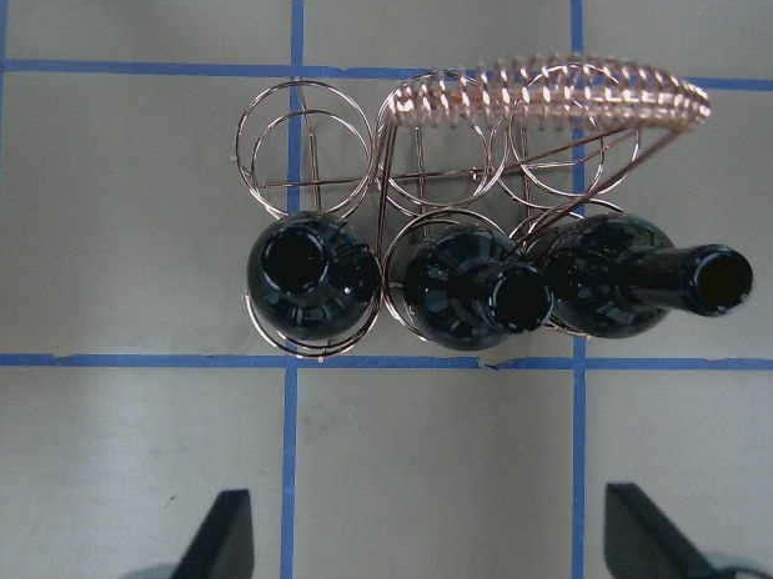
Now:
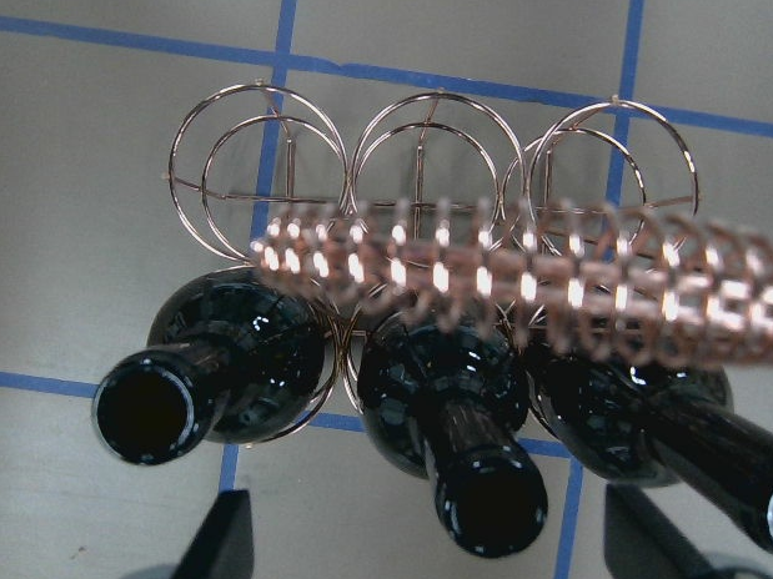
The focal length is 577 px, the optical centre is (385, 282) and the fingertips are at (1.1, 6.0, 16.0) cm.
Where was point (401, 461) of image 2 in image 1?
[447, 338]
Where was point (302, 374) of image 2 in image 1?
[364, 285]
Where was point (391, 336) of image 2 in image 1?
[423, 252]
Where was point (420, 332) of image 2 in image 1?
[444, 241]
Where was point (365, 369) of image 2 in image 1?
[408, 278]
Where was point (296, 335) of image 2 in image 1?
[357, 255]
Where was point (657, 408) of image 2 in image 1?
[622, 264]
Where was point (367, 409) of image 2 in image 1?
[416, 307]
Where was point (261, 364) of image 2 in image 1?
[338, 271]
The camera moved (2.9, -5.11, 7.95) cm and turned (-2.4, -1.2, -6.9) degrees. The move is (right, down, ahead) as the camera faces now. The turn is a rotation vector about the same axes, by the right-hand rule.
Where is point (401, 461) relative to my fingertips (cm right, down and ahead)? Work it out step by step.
Match in image 1: (447, 338)
Lens distortion: small
Corrected for the turn = (447, 338) rotated by (2.4, 1.2, 6.9) degrees = (453, 322)
Parallax in y = 322 - 461 = -139 px
Pixels from centre = 322 - 282 = 40 px
Depth = (focal length * move down - pixels from centre * move ahead) / parallax = (577 * (-5.11) - 40 * 7.95) / (-139) = (-2948.47 - 318) / (-139) = -3266.47 / (-139) = 23.5 cm
Right of the camera = (x - centre x) * depth / focal length = (401 - 385) * 23.5 / 577 = 0.7 cm
Down from the camera = (y - centre y) * depth / focal length = (461 - 282) * 23.5 / 577 = 7.3 cm
Offset = (right, down, depth) - fingertips = (0.7, 7.3, 23.5) - (1.1, 6.0, 16.0) = (-0.4, 1.3, 7.5) cm
Between the fingers? no
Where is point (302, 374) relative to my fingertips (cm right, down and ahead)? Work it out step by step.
Match in image 1: (364, 285)
Lens distortion: small
Corrected for the turn = (364, 285) rotated by (2.4, 1.2, 6.9) degrees = (377, 259)
Parallax in y = 259 - 374 = -115 px
Pixels from centre = 259 - 282 = -23 px
Depth = (focal length * move down - pixels from centre * move ahead) / parallax = (577 * (-5.11) - (-23) * 7.95) / (-115) = (-2948.47 - (-182.85)) / (-115) = -2765.62 / (-115) = 24.0 cm
Right of the camera = (x - centre x) * depth / focal length = (302 - 385) * 24.0 / 577 = -3.5 cm
Down from the camera = (y - centre y) * depth / focal length = (374 - 282) * 24.0 / 577 = 3.8 cm
Offset = (right, down, depth) - fingertips = (-3.5, 3.8, 24.0) - (1.1, 6.0, 16.0) = (-4.6, -2.2, 8.0) cm
Between the fingers? no
